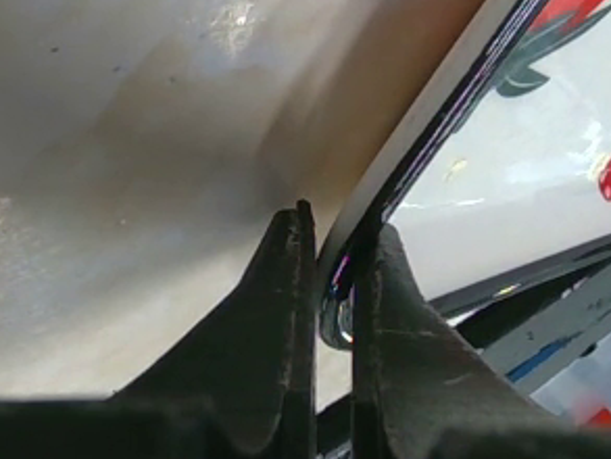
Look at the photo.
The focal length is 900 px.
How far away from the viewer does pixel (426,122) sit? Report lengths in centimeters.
13.9 centimeters
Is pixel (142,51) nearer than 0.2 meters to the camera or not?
Yes
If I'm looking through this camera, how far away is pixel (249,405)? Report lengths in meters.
0.078 meters
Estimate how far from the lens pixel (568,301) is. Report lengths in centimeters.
37.9 centimeters
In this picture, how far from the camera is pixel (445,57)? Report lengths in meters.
0.147 meters
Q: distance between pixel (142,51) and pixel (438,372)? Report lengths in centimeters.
4.7 centimeters
